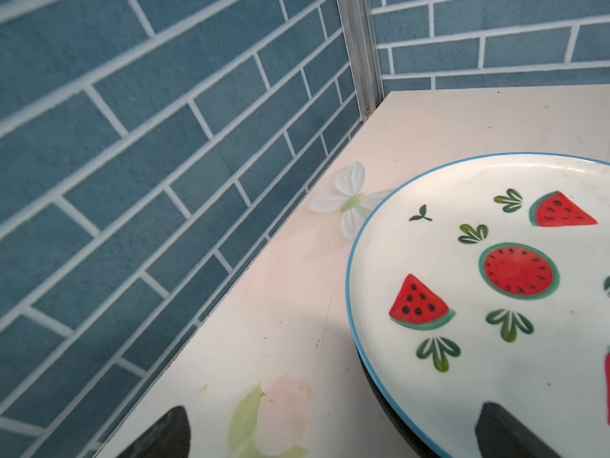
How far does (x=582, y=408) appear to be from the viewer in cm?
11.1

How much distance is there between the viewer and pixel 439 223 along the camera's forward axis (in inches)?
8.05

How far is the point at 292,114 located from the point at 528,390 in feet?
1.260

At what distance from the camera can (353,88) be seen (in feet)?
1.657

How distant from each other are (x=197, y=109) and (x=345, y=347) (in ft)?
0.848

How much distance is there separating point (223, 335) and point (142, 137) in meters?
0.178

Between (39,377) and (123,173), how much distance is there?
0.168 m

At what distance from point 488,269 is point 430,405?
86mm

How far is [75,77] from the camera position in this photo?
243 millimetres

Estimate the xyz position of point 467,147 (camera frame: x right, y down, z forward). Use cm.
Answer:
(17.0, -7.8, 29.7)

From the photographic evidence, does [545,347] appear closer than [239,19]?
Yes

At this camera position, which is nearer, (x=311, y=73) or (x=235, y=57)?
(x=235, y=57)

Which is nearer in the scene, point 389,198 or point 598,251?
point 598,251

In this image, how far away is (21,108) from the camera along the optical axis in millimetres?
225

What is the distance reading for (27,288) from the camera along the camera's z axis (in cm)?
24.1

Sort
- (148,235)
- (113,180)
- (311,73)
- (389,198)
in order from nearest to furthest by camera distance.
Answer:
1. (389,198)
2. (113,180)
3. (148,235)
4. (311,73)

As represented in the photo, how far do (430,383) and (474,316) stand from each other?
4.4 centimetres

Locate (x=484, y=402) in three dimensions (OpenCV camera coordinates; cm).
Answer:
(5.0, 4.5, 7.5)

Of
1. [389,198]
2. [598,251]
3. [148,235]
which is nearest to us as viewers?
[598,251]

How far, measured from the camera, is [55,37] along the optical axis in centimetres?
23.3

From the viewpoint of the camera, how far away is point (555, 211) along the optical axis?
7.09 inches

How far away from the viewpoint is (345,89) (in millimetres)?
496

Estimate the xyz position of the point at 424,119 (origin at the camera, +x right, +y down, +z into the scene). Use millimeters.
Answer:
(151, -125, 362)
